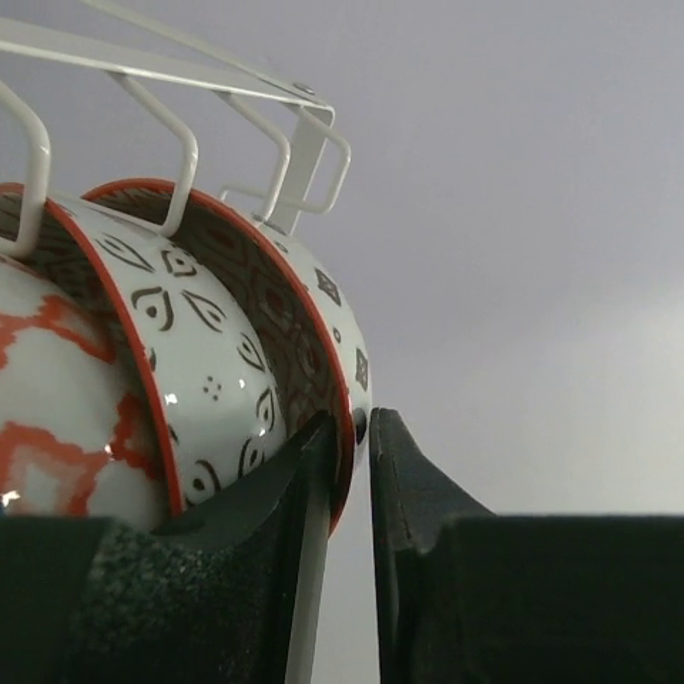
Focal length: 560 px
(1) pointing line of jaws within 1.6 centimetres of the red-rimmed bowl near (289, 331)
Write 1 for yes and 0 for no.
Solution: 0
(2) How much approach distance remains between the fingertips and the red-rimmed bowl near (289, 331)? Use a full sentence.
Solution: The remaining forward travel before the fingers are even with the red-rimmed bowl near (289, 331) is 0.3 inches.
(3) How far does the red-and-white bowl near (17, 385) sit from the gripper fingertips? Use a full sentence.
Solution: The distance separating the red-and-white bowl near (17, 385) from the fingertips is 3.4 inches.
